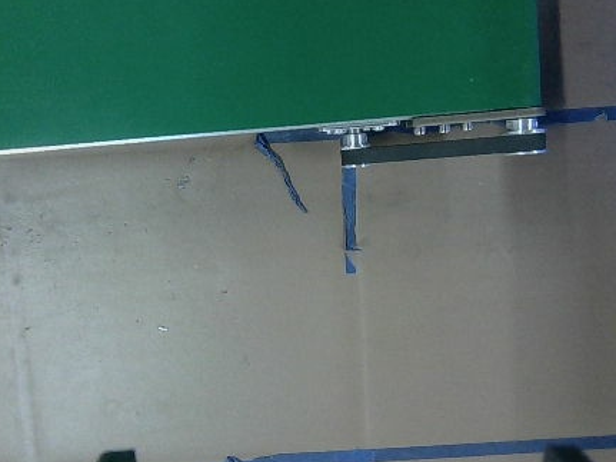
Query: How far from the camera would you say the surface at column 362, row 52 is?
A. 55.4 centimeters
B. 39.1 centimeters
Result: B
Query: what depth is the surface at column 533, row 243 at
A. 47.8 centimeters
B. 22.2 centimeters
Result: A
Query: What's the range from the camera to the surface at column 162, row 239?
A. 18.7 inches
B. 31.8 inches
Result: A
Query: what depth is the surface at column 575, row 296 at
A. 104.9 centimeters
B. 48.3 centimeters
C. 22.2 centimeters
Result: B
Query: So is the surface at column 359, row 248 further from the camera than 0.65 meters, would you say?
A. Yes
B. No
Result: B
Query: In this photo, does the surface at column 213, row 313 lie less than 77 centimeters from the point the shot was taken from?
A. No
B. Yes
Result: B
